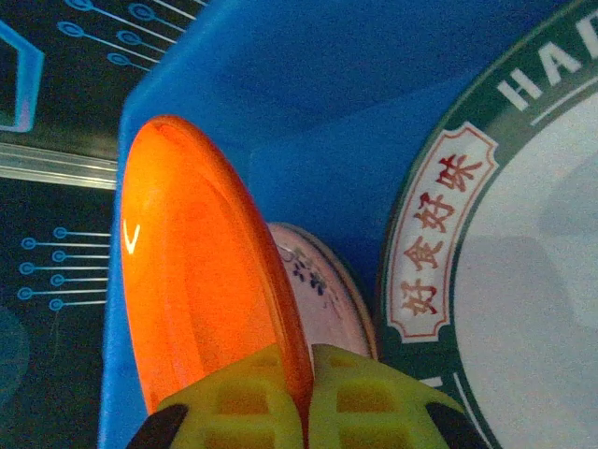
How much farther than the green-rimmed white plate @ (505, 282) is the orange-red plate @ (197, 282) from the camera? [millimeters]
Answer:
49 millimetres.
How distant is the green-rimmed white plate @ (505, 282) from the bin @ (308, 112)? [millimeters]
Answer:
129 millimetres.
Find the depth of the bin @ (308, 112). [millimeters]
Answer:
196 millimetres.
